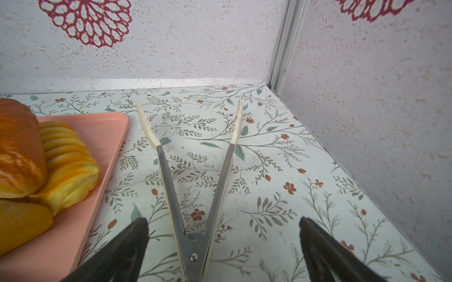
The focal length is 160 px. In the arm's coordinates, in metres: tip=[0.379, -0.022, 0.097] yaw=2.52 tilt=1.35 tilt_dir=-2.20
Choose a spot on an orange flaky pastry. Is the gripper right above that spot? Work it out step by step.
Orange flaky pastry: pixel (73, 167)
Going straight down, the gripper lands at: (220, 269)
Gap right in the image ≈ -0.163 m
Gap up in the image ≈ 0.073 m
Image right, in the arm's axes = (cos(yaw), sin(yaw)) = (cos(2.52), sin(2.52)) = (-0.813, 0.582)
Image up, in the arm's axes = (-sin(yaw), cos(yaw)) = (-0.582, -0.813)
Move = gap right * image right + gap up * image up = -0.163 * (-0.813, 0.582) + 0.073 * (-0.582, -0.813) = (0.090, -0.154) m
Goal = tip + move = (0.379, -0.022) + (0.090, -0.154) = (0.469, -0.176) m
Distance to move = sqrt(0.090^2 + (-0.154)^2) = 0.178 m
Lined up (within 0.02 m)? 0.178 >= 0.02, so no
